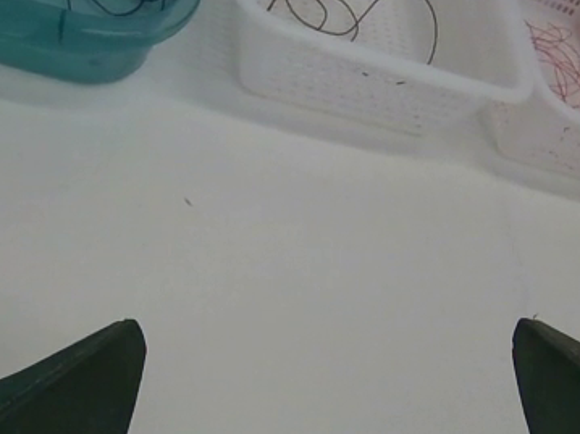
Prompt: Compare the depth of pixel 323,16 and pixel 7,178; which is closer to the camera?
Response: pixel 7,178

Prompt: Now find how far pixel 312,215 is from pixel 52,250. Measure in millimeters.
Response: 192 mm

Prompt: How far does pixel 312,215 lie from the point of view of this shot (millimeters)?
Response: 501 mm

